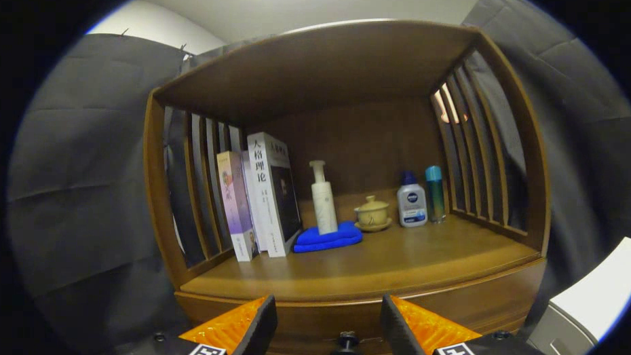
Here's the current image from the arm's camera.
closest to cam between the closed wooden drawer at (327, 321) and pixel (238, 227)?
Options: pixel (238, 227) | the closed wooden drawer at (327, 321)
the closed wooden drawer at (327, 321)
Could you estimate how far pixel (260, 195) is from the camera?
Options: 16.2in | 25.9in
16.2in
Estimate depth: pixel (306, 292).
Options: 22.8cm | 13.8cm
22.8cm
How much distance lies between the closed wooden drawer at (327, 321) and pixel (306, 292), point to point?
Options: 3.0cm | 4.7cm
4.7cm
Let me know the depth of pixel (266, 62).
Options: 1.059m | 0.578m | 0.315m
0.315m
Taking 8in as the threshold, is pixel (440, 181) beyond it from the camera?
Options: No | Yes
Yes
